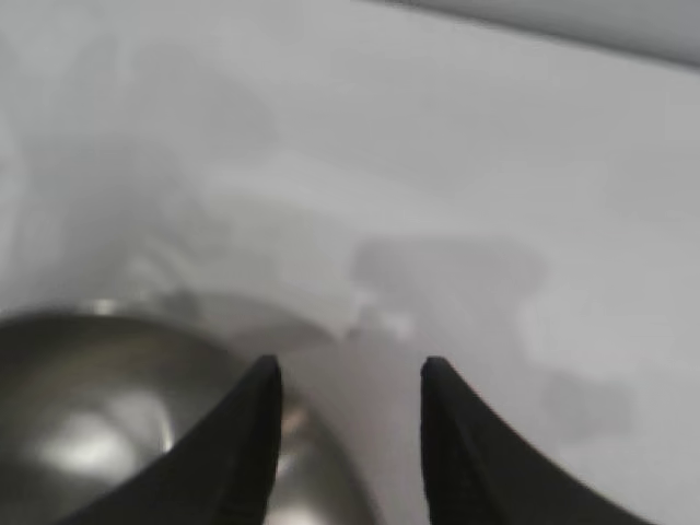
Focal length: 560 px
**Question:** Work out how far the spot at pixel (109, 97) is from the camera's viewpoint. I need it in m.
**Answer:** 0.356 m.

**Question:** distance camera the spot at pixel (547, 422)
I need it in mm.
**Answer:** 275 mm.

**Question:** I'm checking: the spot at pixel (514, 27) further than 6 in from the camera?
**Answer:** Yes.

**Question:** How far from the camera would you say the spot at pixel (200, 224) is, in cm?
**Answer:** 32.8 cm.

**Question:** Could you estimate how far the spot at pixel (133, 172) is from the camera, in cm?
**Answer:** 34.1 cm.

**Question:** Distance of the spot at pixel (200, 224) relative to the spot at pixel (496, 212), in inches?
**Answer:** 6.6 in.

